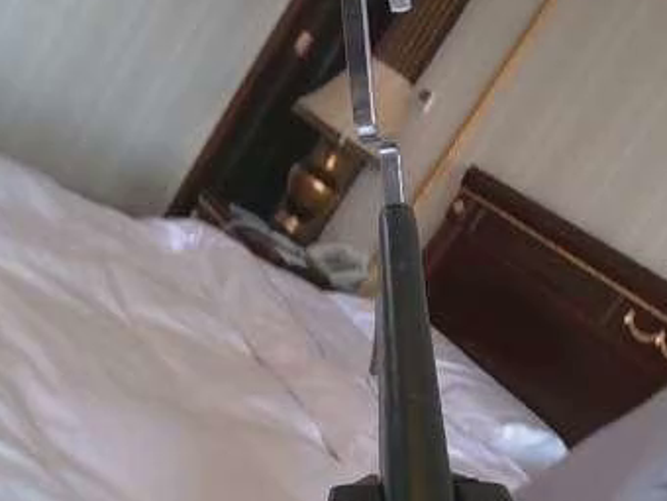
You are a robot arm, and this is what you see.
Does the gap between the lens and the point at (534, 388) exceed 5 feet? Yes.
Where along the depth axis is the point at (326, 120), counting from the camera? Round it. About 9 feet.
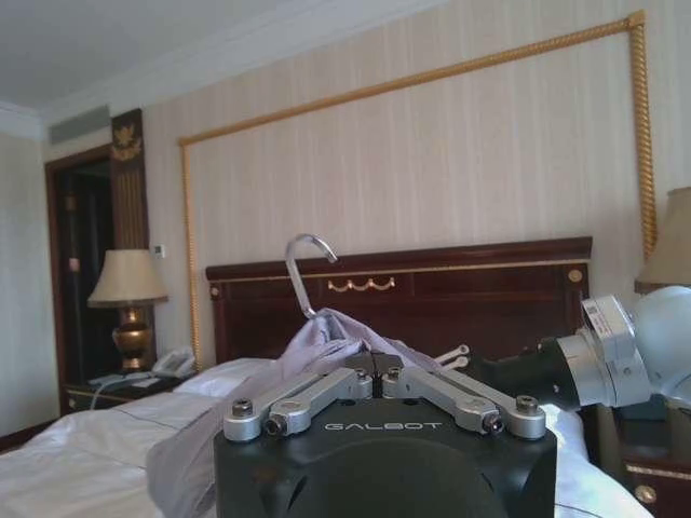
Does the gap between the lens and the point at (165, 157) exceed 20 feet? No.
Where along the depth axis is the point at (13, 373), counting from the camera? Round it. About 10 feet.
